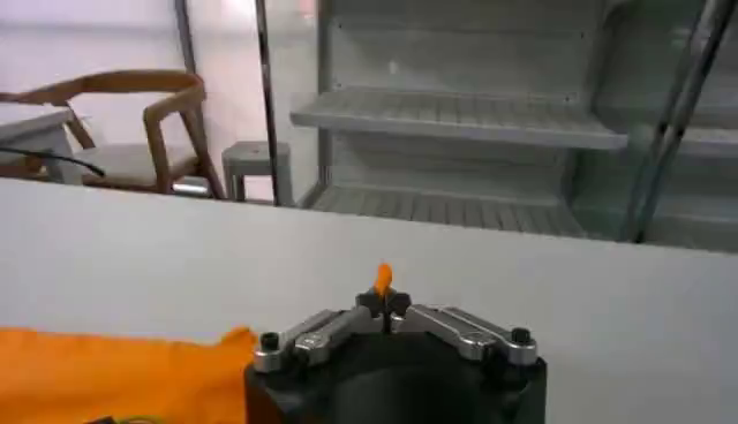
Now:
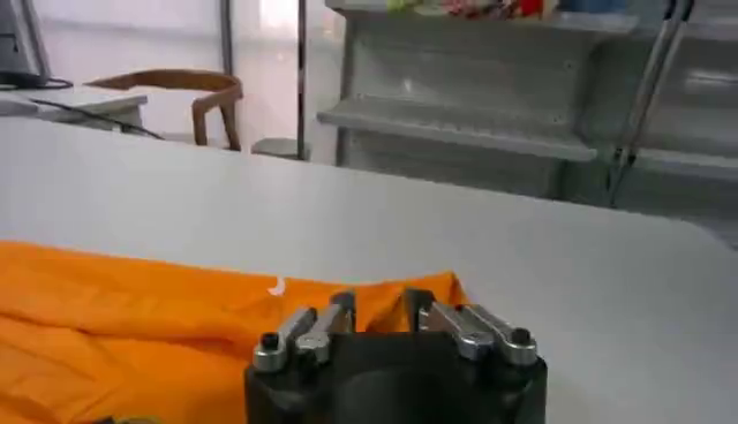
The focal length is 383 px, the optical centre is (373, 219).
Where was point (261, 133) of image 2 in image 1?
[233, 136]
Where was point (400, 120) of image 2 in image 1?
[390, 114]
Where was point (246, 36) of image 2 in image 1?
[207, 24]
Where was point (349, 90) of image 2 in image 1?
[328, 81]
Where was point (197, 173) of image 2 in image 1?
[89, 247]
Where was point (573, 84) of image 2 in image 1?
[588, 57]
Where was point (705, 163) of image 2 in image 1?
out of view
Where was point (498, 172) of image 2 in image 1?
[505, 163]
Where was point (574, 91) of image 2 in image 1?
[589, 65]
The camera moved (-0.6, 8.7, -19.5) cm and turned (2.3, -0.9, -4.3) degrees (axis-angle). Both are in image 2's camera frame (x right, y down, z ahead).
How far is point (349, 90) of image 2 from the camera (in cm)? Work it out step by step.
Same point in image 1: (328, 81)
Lens distortion: small
Without the rotation = (328, 81) rotated by (-2.3, 0.9, 4.3) degrees = (344, 96)
Disparity in y = 96 - 90 = 6 px, too small to triangulate
Depth ~ 160.5 cm
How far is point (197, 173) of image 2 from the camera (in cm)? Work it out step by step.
Same point in image 1: (89, 247)
Lens distortion: small
Without the rotation = (89, 247) rotated by (-2.3, 0.9, 4.3) degrees = (96, 241)
Disparity in x = 96 - 197 = -101 px
Pixels from centre = 96 - 373 = -277 px
Depth = (focal length * move right - pixels from centre * move ahead) / disparity = (383 * (-0.6) - (-277) * (-19.5)) / (-101) = (-229.8 - 5401.5) / (-101) = -5631.3 / (-101) = 55.8 cm
